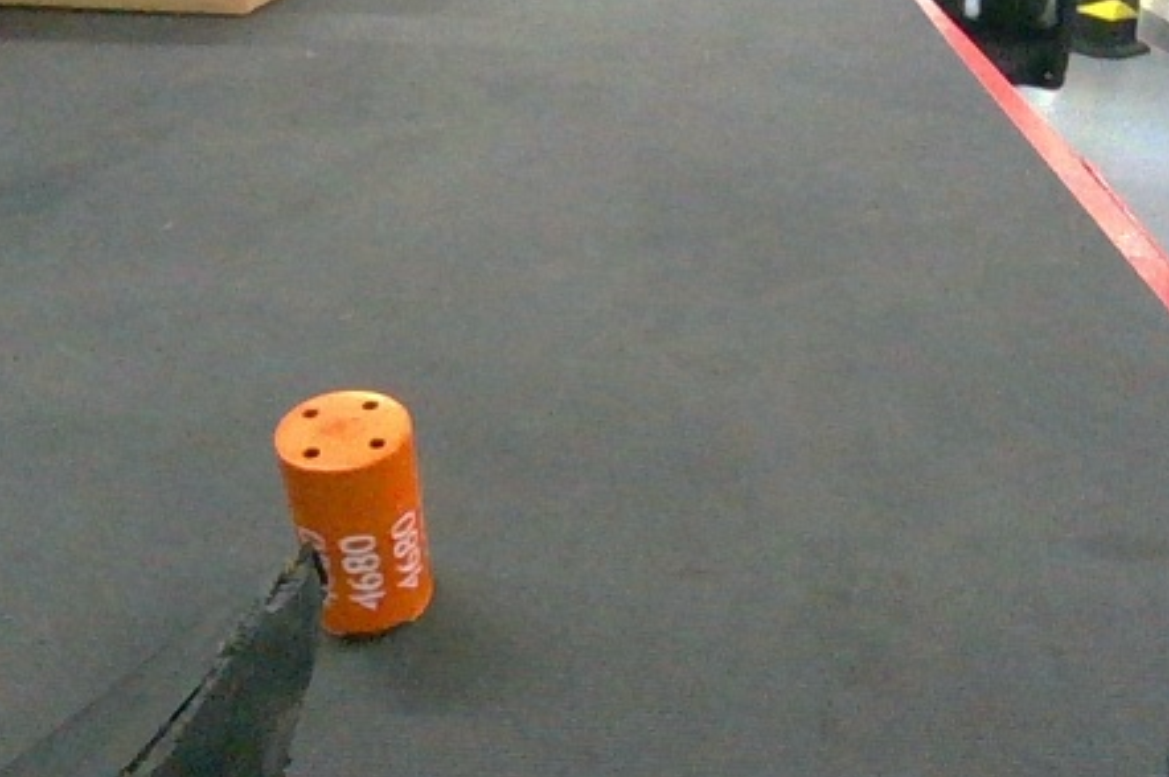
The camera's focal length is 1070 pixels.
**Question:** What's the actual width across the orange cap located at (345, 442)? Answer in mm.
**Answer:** 41 millimetres.

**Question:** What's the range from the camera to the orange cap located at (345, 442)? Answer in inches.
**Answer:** 14.1 inches.

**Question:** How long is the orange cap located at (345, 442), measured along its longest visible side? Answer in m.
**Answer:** 0.088 metres.

